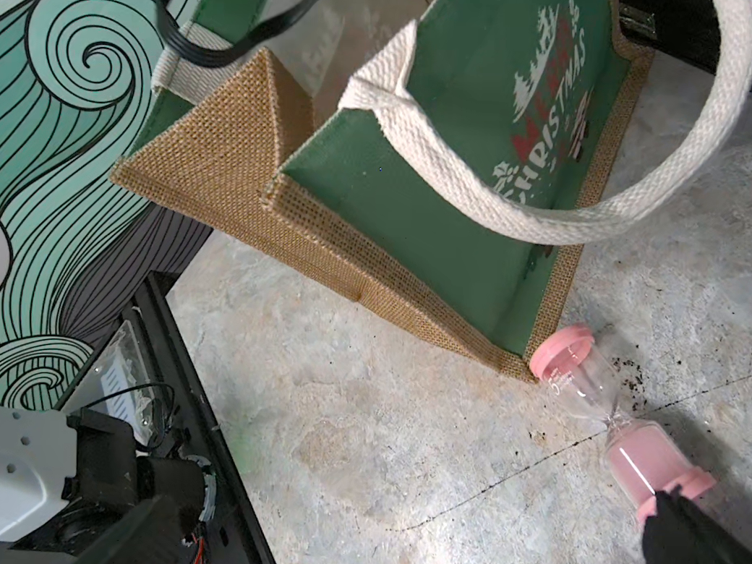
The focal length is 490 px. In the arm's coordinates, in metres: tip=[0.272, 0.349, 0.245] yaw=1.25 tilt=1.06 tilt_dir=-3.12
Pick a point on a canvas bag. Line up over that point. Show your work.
Canvas bag: pixel (525, 82)
Spot straight below the gripper: (623, 535)
Gap right in the image ~ 0.020 m (measured parallel to the ground, though from here the point appears left of the landing spot)
Gap up in the image ~ 0.172 m
Image right, in the arm's axes = (cos(yaw), sin(yaw)) = (cos(1.25), sin(1.25)) = (0.315, 0.949)
Image up, in the arm's axes = (-sin(yaw), cos(yaw)) = (-0.949, 0.315)
Move = gap right * image right + gap up * image up = 0.020 * (0.315, 0.949) + 0.172 * (-0.949, 0.315) = (-0.157, 0.073) m
New position = tip + move = (0.272, 0.349) + (-0.157, 0.073) = (0.115, 0.422) m
Distance to move = sqrt((-0.157)**2 + 0.073**2) = 0.173 m
Lined up to begin with (within 0.02 m)? 0.173 >= 0.02, so no
